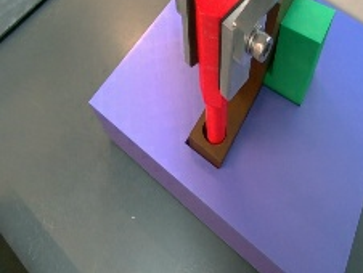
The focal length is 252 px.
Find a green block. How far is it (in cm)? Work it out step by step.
Pixel: (299, 45)
Opposite edges: (277, 42), (318, 56)
Apparent size = sqrt((318 - 277)**2 + (56 - 42)**2) = 43 px
True size ~ 3.0 cm
Distance = focal length * true size / apparent size = 252 * 3.0 / 43 = 17.6 cm
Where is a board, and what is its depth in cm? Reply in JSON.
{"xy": [315, 212], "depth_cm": 17.9}
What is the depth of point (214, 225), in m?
0.210
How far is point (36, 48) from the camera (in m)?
0.349
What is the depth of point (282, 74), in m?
0.207
